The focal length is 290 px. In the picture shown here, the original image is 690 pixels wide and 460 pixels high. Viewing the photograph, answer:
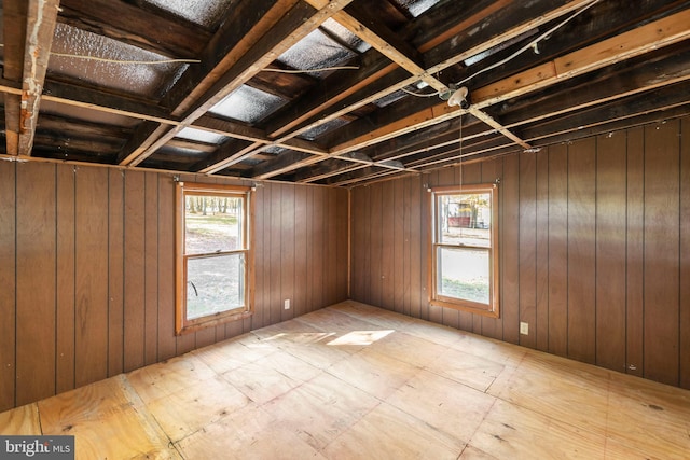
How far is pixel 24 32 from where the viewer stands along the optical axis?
35.9 inches

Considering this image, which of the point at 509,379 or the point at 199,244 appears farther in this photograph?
the point at 199,244

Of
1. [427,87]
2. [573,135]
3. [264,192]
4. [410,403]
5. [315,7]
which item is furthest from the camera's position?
[264,192]

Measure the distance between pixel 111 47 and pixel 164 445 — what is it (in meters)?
2.27

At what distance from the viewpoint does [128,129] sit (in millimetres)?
2125

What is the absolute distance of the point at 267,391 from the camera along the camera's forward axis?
243cm

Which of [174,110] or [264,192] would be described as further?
[264,192]

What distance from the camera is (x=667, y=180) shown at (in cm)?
245

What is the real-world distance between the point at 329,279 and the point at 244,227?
5.52 ft

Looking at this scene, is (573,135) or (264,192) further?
(264,192)

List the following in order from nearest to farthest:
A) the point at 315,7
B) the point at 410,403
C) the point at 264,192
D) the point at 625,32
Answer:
1. the point at 315,7
2. the point at 625,32
3. the point at 410,403
4. the point at 264,192

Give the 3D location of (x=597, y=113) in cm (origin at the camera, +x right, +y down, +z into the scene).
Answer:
(200, -92, 226)

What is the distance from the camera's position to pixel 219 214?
346 centimetres

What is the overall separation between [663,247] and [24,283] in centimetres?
534

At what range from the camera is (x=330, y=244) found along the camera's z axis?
4688 mm

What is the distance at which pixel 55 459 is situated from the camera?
5.88 feet

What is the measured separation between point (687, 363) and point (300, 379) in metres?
3.29

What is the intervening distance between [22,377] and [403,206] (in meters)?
4.21

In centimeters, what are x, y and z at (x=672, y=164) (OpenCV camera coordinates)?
(277, -56, 242)

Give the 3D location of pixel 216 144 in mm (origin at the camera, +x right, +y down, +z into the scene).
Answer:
(-1179, -779, 2617)

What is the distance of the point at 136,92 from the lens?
1.54 meters

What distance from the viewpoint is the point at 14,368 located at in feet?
7.32

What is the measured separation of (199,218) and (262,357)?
66.6 inches
